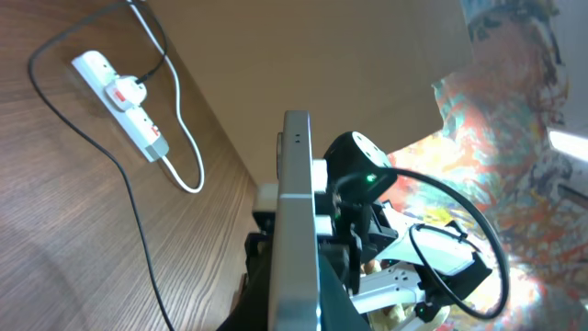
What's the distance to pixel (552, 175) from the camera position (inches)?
103.8 inches
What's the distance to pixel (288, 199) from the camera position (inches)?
3.2 inches
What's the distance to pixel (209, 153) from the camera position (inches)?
31.5 inches
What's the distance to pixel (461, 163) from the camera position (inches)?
101.4 inches
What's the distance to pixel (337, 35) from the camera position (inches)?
33.6 inches
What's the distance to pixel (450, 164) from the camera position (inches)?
101.7 inches
